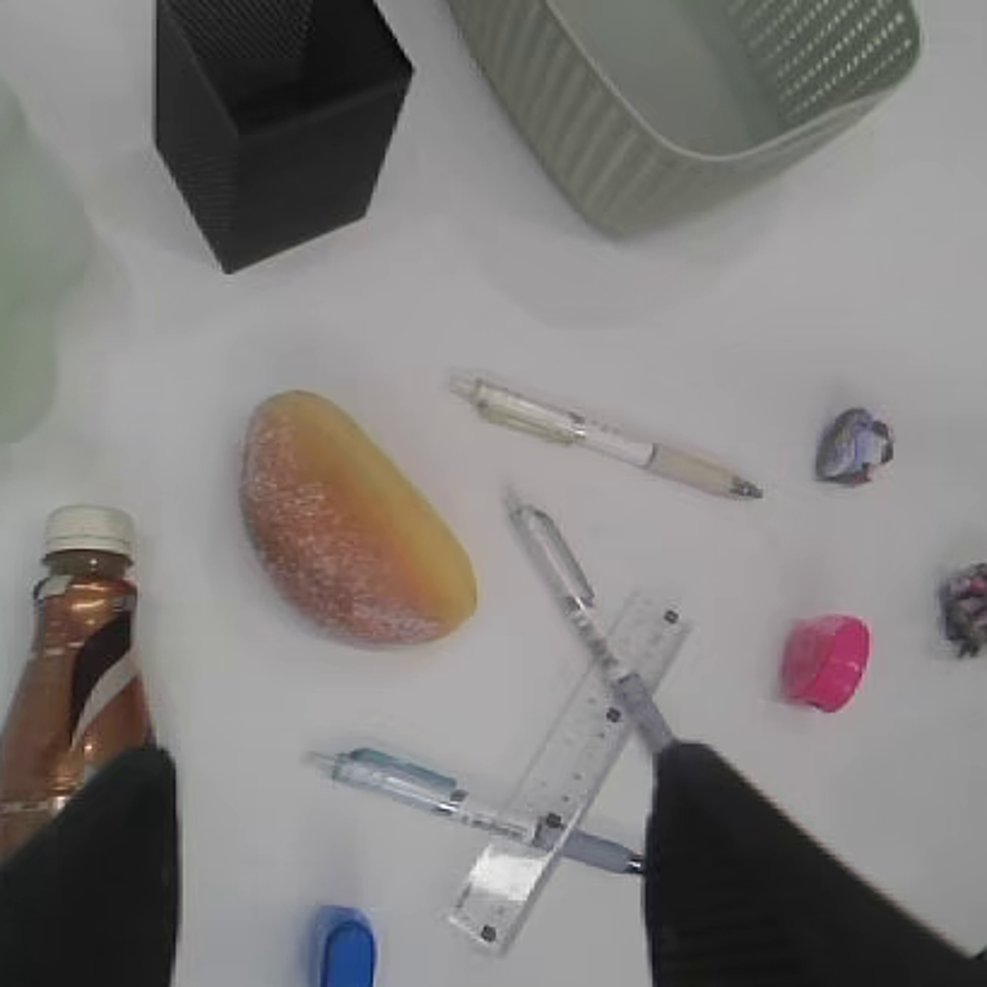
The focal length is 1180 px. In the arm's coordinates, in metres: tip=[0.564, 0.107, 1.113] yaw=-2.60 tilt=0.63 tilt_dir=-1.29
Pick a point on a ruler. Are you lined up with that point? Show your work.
Ruler: at (571, 773)
Where the gripper would land if lowered vertically: (238, 812)
Offset right in the image ≈ 0.132 m
Offset up in the image ≈ 0.016 m
Image right, in the arm's axes = (cos(yaw), sin(yaw)) = (cos(-2.60), sin(-2.60)) = (-0.857, -0.516)
Image up, in the arm's axes = (-sin(yaw), cos(yaw)) = (0.516, -0.857)
Move = offset right * image right + offset up * image up = 0.132 * (-0.857, -0.516) + 0.016 * (0.516, -0.857) = (-0.105, -0.082) m
Target = tip + move = (0.564, 0.107) + (-0.105, -0.082) = (0.459, 0.025) m
Distance to move = sqrt((-0.105)^2 + (-0.082)^2) = 0.133 m
Lined up (within 0.02 m)? 0.133 >= 0.02, so no
